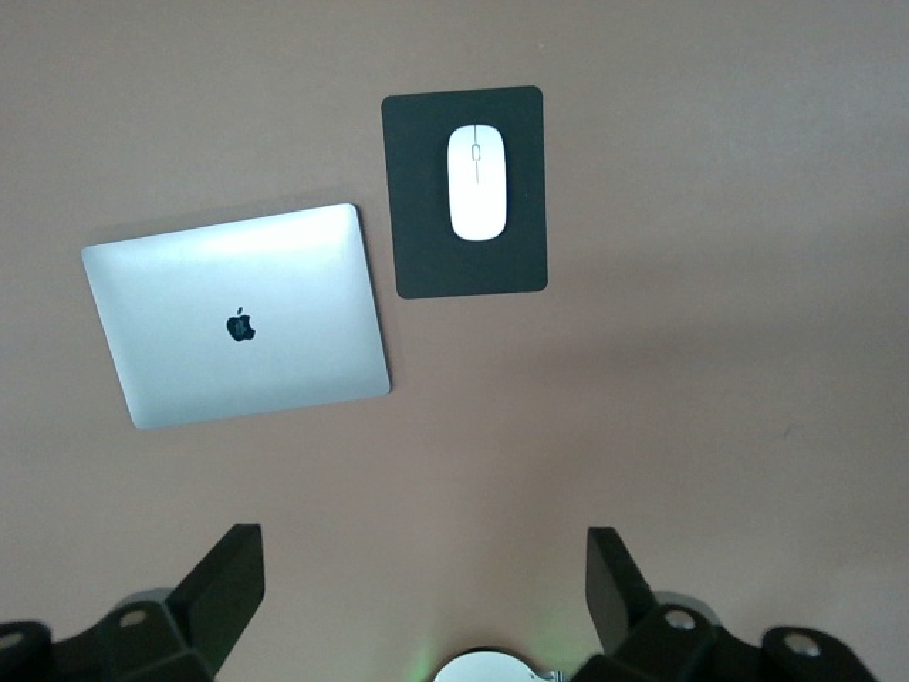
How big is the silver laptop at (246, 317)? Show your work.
Real size ≈ 30.5 cm
Endpoints: (108, 341), (372, 297)
Size in pixels = sqrt((372 - 108)^2 + (341 - 297)^2) = 268 px
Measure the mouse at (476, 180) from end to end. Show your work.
Real size ≈ 11.4 cm
Endpoints: (474, 125), (480, 240)
Size in pixels = sqrt((480 - 474)^2 + (240 - 125)^2) = 115 px
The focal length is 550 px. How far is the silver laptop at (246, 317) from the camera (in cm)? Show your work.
Distance from the camera = focal length * real size / size in pixels = 550 * 30.5 / 268 = 62.6 cm
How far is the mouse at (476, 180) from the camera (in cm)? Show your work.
Distance from the camera = focal length * real size / size in pixels = 550 * 11.4 / 115 = 54.5 cm
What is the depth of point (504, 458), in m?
0.647
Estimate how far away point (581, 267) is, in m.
0.597
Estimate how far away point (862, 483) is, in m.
0.651
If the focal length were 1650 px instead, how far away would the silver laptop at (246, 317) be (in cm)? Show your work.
Distance from the camera = focal length * real size / size in pixels = 1650 * 30.5 / 268 = 187.8 cm
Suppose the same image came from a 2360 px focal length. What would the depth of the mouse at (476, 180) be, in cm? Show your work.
Distance from the camera = focal length * real size / size in pixels = 2360 * 11.4 / 115 = 233.9 cm
